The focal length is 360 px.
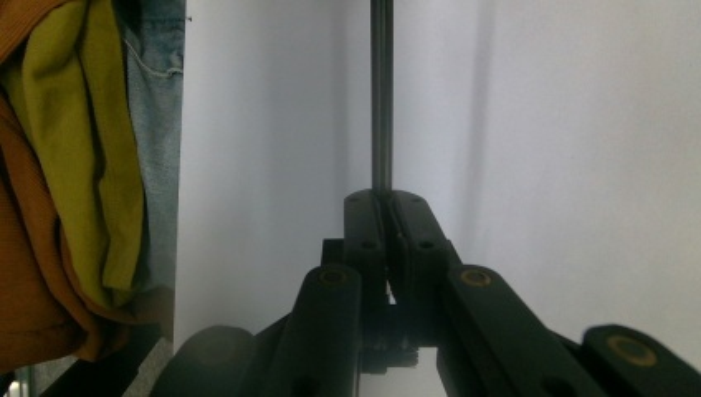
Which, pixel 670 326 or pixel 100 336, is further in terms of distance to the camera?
pixel 100 336

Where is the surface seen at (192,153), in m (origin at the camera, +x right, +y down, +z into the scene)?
(-0.076, -0.022, 0.173)

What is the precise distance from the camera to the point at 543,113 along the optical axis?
156 mm

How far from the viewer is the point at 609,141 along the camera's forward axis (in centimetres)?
15.4

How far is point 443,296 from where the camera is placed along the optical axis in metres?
0.071

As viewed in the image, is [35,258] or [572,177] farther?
[35,258]

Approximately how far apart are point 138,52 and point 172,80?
2.6 cm

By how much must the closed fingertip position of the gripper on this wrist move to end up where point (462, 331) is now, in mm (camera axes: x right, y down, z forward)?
(10, 15, -51)

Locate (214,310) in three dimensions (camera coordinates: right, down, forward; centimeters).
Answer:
(-6.9, 5.7, 18.2)

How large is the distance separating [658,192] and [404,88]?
0.392ft

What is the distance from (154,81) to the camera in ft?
0.811

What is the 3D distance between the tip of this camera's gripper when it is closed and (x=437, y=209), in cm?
6.2

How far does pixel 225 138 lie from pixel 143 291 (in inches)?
7.53

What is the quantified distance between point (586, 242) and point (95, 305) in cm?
30.3

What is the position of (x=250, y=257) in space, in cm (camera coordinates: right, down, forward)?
(-4.9, 2.9, 17.7)

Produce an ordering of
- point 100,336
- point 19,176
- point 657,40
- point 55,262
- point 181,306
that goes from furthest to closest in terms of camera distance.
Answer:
point 100,336 > point 55,262 > point 19,176 > point 181,306 > point 657,40

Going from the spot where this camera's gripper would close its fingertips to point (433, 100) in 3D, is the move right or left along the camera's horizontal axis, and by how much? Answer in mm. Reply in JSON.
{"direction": "right", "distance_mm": 29}

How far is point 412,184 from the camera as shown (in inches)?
6.49

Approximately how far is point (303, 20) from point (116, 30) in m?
0.132

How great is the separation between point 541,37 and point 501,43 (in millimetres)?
16

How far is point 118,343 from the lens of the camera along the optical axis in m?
0.359

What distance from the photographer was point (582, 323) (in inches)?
6.47

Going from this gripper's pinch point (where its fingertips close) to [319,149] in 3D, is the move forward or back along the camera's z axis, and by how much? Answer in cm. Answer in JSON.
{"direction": "forward", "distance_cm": 5.5}

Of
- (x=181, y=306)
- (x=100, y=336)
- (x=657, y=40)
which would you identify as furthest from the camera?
(x=100, y=336)

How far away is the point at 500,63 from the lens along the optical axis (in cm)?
15.5

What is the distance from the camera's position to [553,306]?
6.49 inches

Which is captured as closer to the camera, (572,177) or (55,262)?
(572,177)
